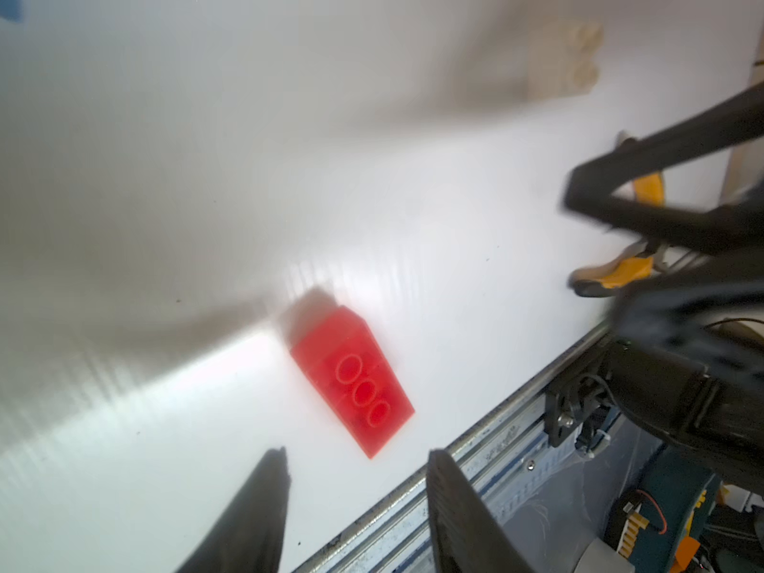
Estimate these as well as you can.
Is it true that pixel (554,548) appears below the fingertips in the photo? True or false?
True.
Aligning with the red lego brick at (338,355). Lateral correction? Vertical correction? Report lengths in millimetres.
8 mm left, 5 mm up.
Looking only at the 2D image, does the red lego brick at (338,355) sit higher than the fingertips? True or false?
True.
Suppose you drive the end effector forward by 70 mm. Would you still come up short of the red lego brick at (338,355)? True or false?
False.
